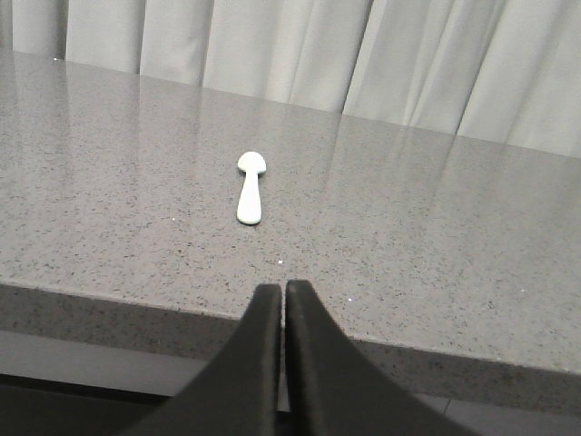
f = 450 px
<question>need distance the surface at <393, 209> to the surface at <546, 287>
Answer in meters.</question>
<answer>0.156 m</answer>
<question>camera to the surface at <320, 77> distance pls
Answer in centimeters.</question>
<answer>84.9 cm</answer>
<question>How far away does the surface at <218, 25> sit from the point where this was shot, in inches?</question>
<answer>31.9 in</answer>
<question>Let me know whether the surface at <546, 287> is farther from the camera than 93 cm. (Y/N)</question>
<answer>N</answer>
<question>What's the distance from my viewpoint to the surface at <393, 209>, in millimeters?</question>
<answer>484 mm</answer>
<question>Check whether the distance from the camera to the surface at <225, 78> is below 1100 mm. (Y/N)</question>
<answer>Y</answer>
